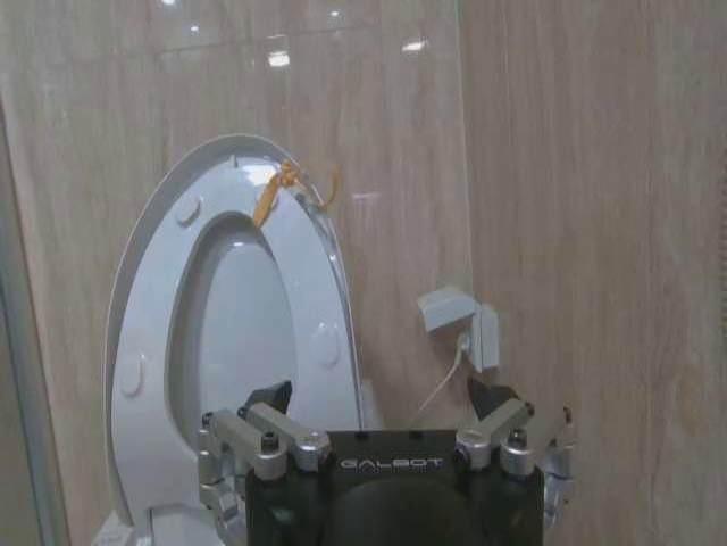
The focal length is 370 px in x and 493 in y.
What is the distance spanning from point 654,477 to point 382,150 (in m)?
0.668

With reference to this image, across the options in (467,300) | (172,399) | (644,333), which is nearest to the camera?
(644,333)

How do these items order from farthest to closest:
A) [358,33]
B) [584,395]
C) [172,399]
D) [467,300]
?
[358,33], [467,300], [172,399], [584,395]

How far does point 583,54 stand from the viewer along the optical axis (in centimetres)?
43.5

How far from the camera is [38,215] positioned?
865 millimetres

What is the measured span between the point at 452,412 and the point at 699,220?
2.184ft

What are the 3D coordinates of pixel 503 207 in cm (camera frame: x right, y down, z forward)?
(25.2, -9.8, 67.8)

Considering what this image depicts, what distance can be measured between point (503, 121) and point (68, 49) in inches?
38.02

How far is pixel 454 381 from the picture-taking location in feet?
2.961

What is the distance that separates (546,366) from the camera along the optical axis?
22.12 inches

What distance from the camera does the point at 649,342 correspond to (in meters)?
0.361

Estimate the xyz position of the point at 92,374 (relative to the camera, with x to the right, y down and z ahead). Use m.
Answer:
(-0.660, 0.174, 0.886)

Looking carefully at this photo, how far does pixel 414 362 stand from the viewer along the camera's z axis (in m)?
0.903

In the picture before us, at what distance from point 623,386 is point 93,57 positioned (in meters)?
1.114

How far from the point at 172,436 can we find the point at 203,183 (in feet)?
0.958

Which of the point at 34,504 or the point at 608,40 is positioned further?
the point at 34,504

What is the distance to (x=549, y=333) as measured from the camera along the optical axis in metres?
0.547

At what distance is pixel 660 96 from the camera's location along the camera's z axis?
13.12 inches

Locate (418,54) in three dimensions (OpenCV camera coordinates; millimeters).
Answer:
(120, -386, 848)

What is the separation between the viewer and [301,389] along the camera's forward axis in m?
0.529

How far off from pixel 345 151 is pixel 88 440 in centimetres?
81.6

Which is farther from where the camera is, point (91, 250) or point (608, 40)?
point (91, 250)

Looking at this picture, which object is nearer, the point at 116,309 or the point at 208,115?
the point at 116,309
